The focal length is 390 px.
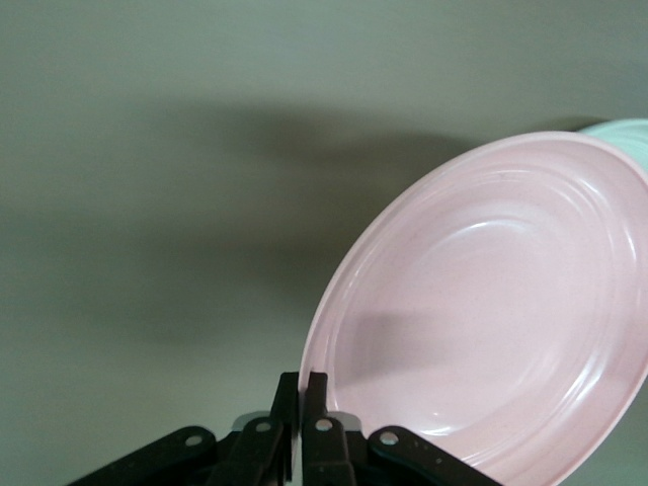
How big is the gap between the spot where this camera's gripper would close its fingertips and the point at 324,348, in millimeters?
36

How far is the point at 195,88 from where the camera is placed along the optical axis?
0.883ft

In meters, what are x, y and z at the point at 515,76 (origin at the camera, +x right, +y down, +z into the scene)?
(0.135, -0.123, 0.279)

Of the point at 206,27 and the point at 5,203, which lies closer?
the point at 206,27

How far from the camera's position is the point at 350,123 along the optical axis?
286mm

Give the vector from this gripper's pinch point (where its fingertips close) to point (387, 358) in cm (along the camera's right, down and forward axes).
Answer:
(4.3, -0.3, 4.6)

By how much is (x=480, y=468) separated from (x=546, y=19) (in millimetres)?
291

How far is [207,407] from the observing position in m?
0.401

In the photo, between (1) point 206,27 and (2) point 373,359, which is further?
(1) point 206,27

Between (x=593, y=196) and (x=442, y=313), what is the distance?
92 millimetres

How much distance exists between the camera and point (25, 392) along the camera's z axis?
37.7 centimetres

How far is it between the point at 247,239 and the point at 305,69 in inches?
5.39

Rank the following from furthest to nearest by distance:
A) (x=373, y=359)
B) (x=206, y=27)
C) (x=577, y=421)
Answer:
(x=206, y=27) → (x=577, y=421) → (x=373, y=359)

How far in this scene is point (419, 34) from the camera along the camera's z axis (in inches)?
10.39

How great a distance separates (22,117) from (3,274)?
0.135m

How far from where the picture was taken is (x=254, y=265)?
1.091ft

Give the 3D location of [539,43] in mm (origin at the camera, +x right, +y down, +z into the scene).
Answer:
(148, -142, 271)

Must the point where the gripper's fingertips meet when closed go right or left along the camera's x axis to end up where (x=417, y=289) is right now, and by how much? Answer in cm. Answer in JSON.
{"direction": "right", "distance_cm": 5.6}

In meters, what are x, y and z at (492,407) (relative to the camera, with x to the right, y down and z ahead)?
(0.096, 0.093, 0.227)

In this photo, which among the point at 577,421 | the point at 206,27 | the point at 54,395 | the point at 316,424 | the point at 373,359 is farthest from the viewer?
the point at 54,395

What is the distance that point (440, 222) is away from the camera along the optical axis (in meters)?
0.180

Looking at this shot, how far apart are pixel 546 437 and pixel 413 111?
23.0cm

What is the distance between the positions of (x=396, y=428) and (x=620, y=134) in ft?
0.983

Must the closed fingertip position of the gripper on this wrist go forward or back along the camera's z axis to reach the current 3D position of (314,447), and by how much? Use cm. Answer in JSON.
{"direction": "back", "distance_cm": 5.8}

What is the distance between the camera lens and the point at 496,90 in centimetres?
28.3

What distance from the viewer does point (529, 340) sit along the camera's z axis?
216 mm

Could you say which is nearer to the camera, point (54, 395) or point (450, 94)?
point (450, 94)
